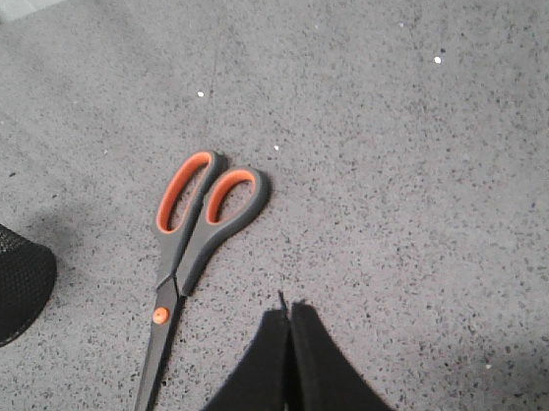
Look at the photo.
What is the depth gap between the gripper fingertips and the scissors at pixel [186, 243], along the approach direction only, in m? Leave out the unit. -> 0.185
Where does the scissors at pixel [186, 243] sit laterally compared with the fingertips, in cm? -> 6.6 to the left
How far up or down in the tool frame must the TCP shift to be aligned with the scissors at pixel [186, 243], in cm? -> 5.6 down
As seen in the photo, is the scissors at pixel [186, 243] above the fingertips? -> yes
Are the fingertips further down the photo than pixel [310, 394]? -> no
